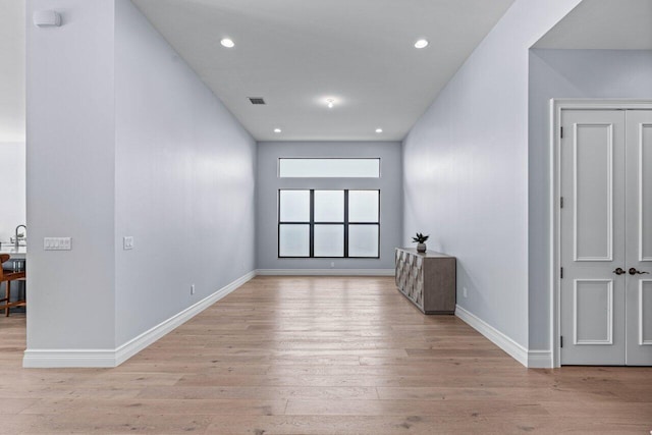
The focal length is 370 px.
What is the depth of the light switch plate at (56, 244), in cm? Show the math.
Endpoints: (43, 243), (72, 243)
True span ≈ 24.2 cm
Apparent span = 72 - 43 = 29 px
Distance from the camera = focal length × true span / apparent span = 370 × 24.2 / 29 = 308.8 cm
